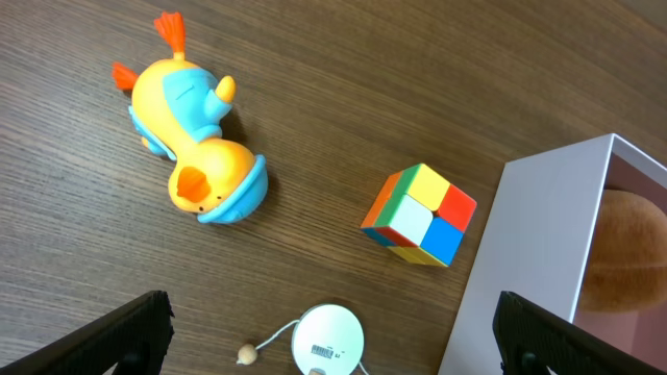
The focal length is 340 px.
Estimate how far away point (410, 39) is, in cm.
29.7
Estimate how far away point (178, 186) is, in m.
0.186
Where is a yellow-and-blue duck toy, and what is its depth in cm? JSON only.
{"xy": [181, 100], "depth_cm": 18.5}
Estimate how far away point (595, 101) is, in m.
0.353
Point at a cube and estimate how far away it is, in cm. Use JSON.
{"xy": [422, 209], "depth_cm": 21.7}
